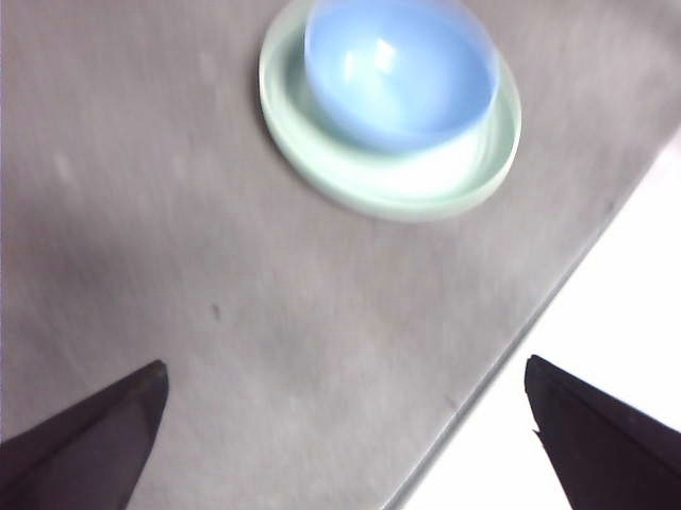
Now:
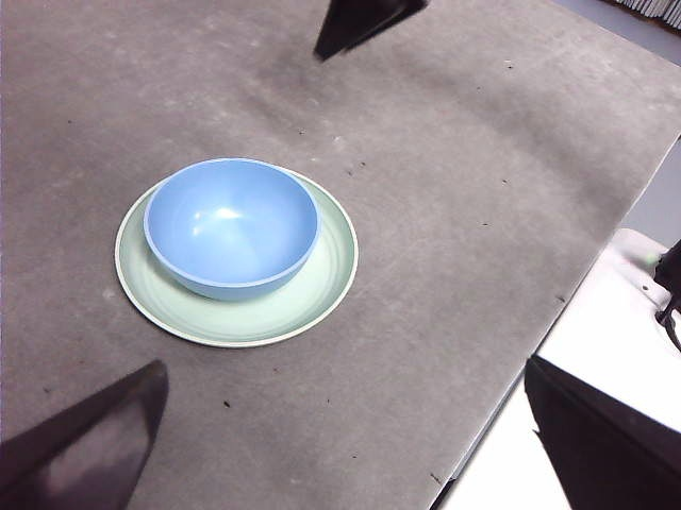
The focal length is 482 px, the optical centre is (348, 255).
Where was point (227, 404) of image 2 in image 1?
[218, 309]
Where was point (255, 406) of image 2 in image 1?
[252, 313]
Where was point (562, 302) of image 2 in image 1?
[610, 210]
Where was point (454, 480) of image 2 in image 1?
[470, 405]
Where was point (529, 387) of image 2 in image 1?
on the gripper
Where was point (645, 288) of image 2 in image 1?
out of view
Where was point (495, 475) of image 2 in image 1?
[513, 402]
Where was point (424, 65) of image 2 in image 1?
out of view
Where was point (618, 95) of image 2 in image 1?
out of view
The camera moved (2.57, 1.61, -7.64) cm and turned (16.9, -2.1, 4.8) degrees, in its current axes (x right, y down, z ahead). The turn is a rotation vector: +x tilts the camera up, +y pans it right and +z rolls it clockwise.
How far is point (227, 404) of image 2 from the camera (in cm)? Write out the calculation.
In image 1: (218, 309)
Lens distortion: small
Corrected for the turn = (218, 309) rotated by (-16.9, 2.1, -4.8) degrees = (238, 472)
Shift in y = 472 - 404 = 68 px
Pixels from centre = 472 - 255 = 217 px
Depth = (focal length * move down - pixels from centre * move ahead) / shift = (482 * 1.61 - 217 * (-7.64)) / 68 = (776.02 - (-1657.88)) / 68 = 2433.9 / 68 = 35.8 cm
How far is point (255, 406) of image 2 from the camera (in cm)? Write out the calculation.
In image 1: (252, 313)
Lens distortion: small
Corrected for the turn = (252, 313) rotated by (-16.9, 2.1, -4.8) degrees = (275, 474)
Shift in y = 474 - 406 = 68 px
Pixels from centre = 474 - 255 = 219 px
Depth = (focal length * move down - pixels from centre * move ahead) / shift = (482 * 1.61 - 219 * (-7.64)) / 68 = (776.02 - (-1673.16)) / 68 = 2449.18 / 68 = 36.0 cm
